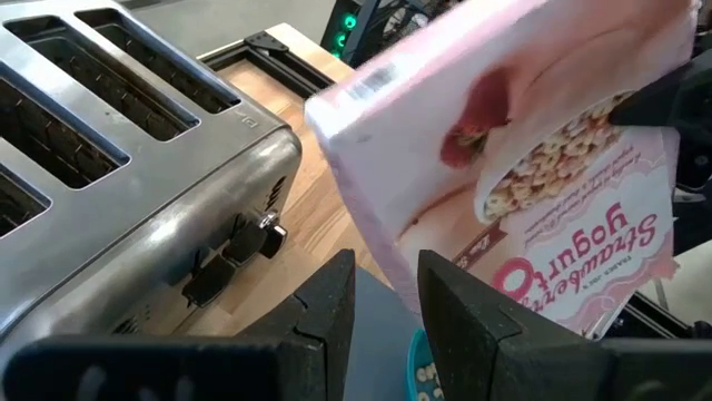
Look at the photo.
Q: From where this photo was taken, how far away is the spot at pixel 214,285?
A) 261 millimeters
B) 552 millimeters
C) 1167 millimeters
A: A
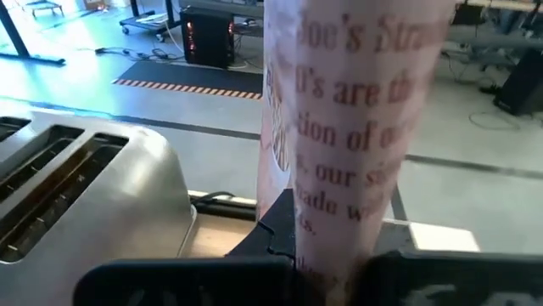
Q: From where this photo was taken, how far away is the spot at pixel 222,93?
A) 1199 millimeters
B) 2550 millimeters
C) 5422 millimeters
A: B
